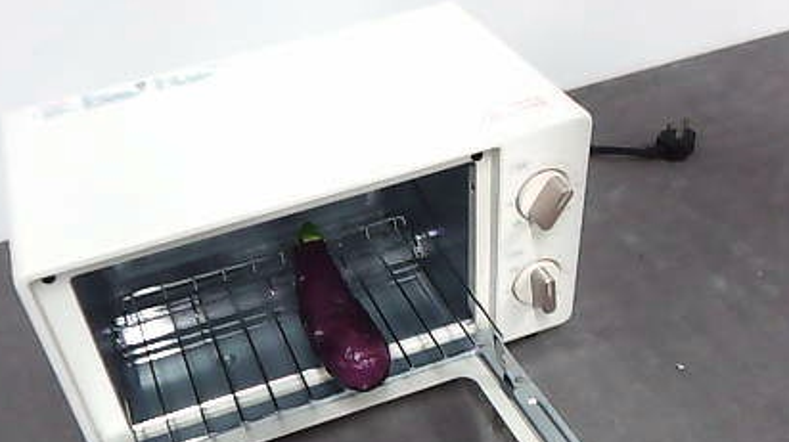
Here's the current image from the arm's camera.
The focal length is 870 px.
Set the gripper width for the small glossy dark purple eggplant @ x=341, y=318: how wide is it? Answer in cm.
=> 3.9cm
